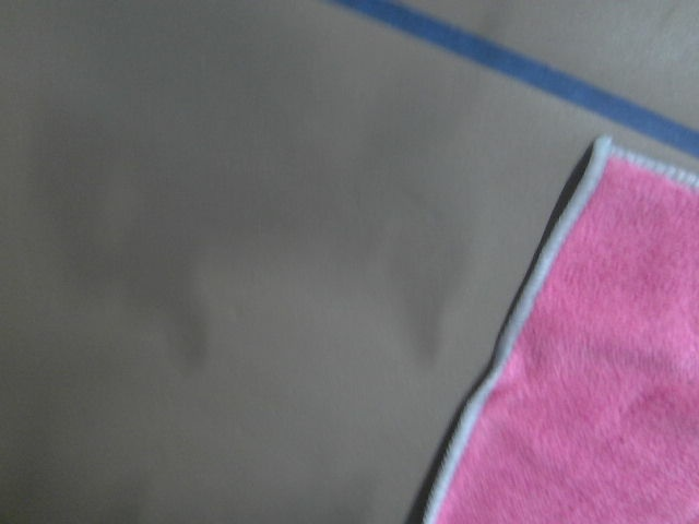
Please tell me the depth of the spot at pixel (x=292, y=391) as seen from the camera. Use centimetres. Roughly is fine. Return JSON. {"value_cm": 22}
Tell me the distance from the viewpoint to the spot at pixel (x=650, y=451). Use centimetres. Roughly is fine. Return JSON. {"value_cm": 22}
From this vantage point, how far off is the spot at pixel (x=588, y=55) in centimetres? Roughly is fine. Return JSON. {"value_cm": 20}
